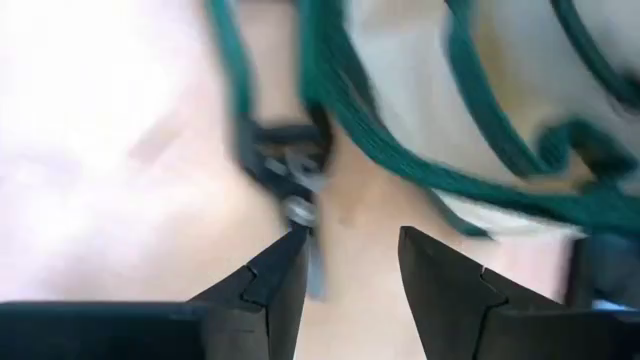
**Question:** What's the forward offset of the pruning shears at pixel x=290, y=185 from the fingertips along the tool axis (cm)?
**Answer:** Approximately 3.7cm.

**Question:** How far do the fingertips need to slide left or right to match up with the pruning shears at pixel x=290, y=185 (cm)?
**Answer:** Left 2.4cm.

